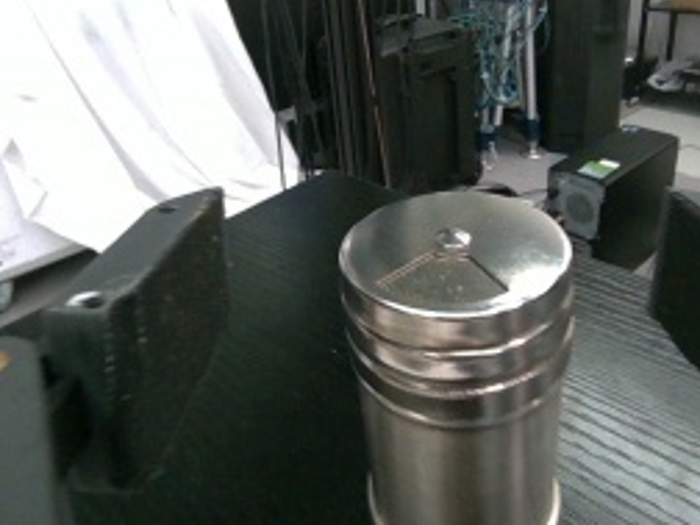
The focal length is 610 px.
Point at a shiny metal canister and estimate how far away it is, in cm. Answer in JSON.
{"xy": [456, 295], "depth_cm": 9.6}
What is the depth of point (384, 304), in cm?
9.6
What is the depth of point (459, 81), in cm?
205.5
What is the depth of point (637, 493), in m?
0.15
